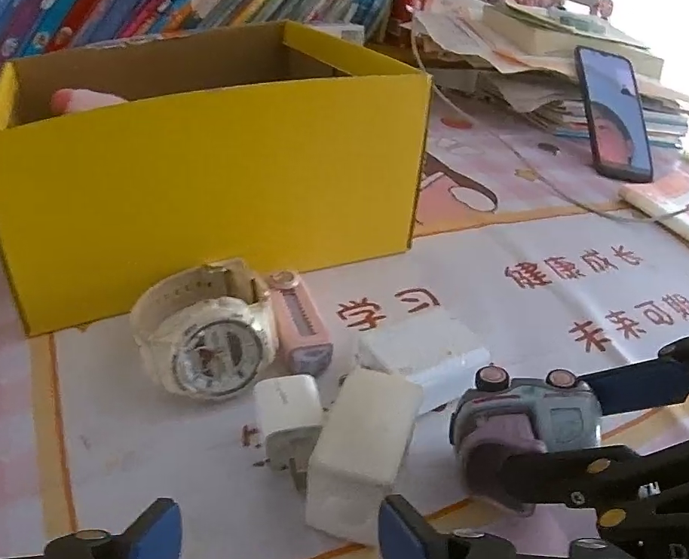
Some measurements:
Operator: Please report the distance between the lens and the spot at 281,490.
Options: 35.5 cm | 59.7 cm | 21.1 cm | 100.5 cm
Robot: 21.1 cm
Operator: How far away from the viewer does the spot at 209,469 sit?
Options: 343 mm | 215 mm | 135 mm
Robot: 215 mm
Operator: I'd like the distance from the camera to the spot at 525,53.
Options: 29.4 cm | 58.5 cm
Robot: 58.5 cm
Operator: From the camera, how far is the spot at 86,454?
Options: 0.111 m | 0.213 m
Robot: 0.213 m
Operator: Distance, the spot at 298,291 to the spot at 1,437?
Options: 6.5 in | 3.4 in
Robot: 6.5 in
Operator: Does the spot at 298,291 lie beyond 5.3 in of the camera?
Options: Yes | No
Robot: Yes
